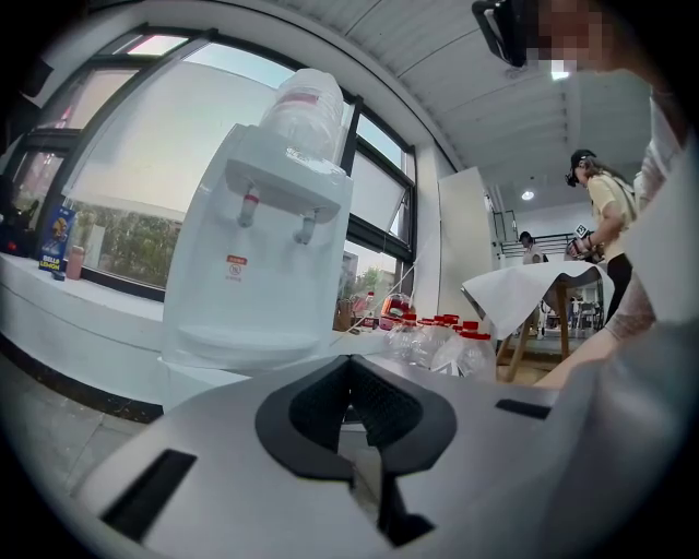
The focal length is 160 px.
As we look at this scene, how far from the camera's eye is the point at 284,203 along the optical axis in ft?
0.958

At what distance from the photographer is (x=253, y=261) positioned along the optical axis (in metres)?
0.269

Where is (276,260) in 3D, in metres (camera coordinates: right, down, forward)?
(-0.135, -0.031, 0.294)

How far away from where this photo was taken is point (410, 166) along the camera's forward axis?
5.597 feet

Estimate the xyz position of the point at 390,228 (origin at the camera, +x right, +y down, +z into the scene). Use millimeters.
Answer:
(396, -456, 1498)

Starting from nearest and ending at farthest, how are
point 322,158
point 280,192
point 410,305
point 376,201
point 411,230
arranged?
point 280,192, point 322,158, point 410,305, point 376,201, point 411,230

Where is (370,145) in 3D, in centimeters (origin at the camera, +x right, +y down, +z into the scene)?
(19.9, -117.8, 124.3)

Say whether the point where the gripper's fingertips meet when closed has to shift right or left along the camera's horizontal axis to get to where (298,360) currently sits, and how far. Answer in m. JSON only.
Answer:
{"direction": "left", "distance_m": 0.101}

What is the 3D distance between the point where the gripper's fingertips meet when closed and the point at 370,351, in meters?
0.716

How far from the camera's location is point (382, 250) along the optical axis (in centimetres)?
133.8

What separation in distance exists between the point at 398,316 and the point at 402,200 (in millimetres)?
1260

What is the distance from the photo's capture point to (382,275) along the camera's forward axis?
1.477 meters

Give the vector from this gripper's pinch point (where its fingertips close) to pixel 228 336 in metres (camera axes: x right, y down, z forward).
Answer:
(-0.193, 0.040, 0.104)

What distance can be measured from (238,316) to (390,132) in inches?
91.23

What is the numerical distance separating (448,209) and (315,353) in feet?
5.249

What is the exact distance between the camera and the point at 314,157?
0.301 m

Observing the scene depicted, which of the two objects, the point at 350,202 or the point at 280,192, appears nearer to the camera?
the point at 280,192

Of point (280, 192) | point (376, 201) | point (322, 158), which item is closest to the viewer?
point (280, 192)

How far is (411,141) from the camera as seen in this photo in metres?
1.679

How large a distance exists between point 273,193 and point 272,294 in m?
0.188

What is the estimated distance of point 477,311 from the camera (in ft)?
2.454

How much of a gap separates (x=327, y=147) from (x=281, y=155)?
0.210 m

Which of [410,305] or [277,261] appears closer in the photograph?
[277,261]

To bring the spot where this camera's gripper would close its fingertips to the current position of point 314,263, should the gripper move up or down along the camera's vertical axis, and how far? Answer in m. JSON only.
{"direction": "up", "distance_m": 0.081}

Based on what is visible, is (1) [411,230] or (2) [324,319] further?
(1) [411,230]

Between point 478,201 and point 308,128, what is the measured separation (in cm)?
142.2

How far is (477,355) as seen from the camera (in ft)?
1.467
